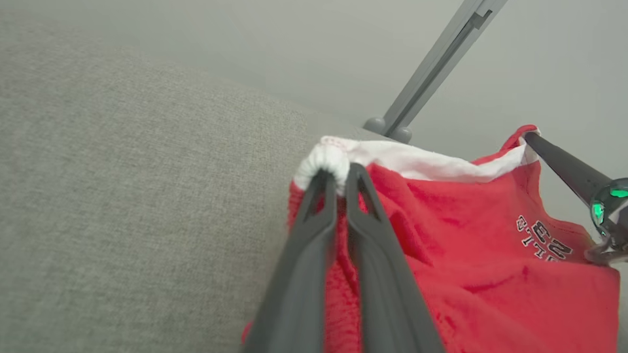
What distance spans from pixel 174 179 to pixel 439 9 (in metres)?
0.485

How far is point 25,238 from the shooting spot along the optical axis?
130mm

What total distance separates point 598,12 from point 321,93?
498mm

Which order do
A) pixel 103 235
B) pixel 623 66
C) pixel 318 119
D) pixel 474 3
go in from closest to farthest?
1. pixel 103 235
2. pixel 318 119
3. pixel 474 3
4. pixel 623 66

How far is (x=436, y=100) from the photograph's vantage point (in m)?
0.596

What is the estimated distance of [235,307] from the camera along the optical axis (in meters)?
0.141

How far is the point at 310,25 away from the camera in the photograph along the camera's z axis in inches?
19.44

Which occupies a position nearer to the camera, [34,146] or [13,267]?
[13,267]

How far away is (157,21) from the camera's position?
1.623 ft

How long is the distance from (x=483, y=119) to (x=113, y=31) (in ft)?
2.211

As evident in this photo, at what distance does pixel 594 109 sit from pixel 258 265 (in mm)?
766

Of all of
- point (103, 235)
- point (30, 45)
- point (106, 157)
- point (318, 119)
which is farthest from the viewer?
point (318, 119)

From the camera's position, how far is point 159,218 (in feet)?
0.516

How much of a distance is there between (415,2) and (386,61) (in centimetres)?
10.2

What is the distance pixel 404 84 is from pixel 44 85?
1.666 ft

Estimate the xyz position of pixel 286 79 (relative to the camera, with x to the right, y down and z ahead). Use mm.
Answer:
(-48, -170, 558)

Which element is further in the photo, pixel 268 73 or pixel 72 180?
pixel 268 73

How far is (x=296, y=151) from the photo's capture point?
0.775 feet

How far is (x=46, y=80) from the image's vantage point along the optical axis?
19.3 centimetres

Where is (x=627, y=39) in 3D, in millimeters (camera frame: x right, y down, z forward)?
(566, -246, 491)

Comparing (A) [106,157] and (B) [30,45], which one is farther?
(B) [30,45]

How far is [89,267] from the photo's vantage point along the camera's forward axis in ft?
0.432

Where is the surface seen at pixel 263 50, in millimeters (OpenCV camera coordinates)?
(-82, -207, 522)
